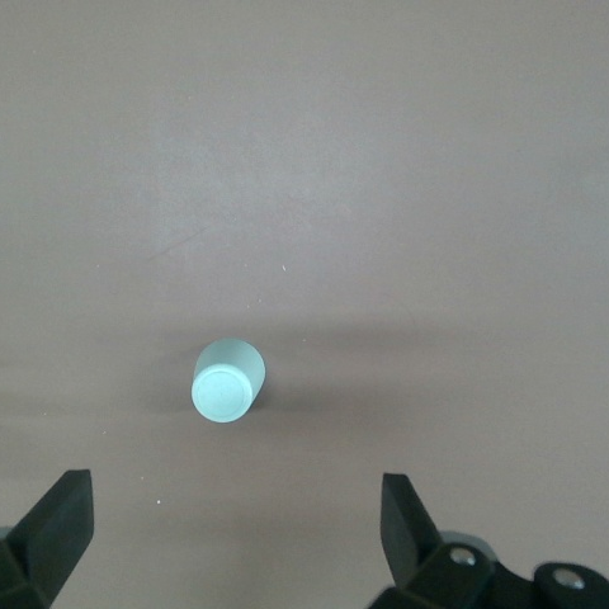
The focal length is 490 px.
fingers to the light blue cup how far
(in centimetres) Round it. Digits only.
28

